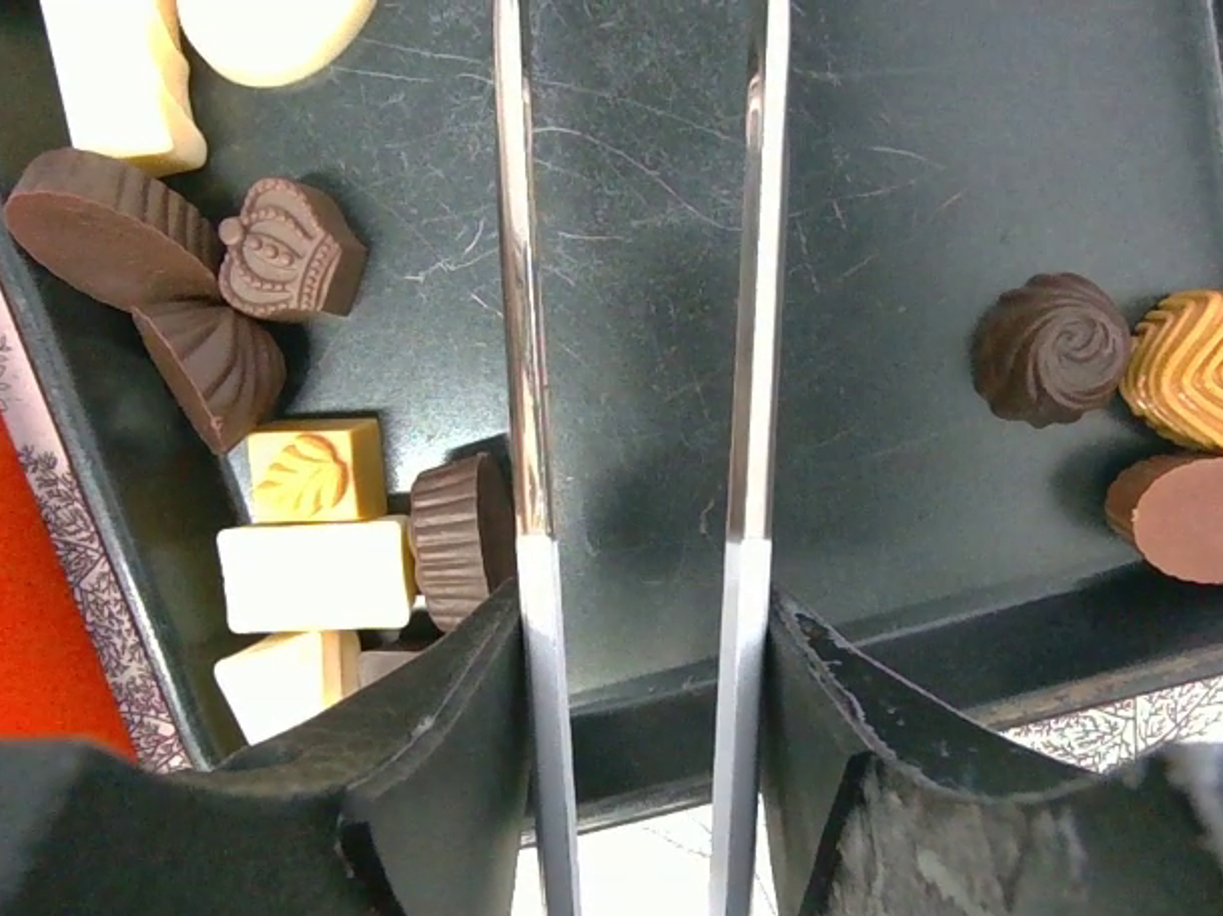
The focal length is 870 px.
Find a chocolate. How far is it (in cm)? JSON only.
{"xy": [1051, 345], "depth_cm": 15.7}
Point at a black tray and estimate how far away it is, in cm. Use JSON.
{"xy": [1157, 145], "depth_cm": 16.6}
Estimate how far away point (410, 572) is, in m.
0.171
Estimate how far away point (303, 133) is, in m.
0.169
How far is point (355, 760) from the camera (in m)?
0.073
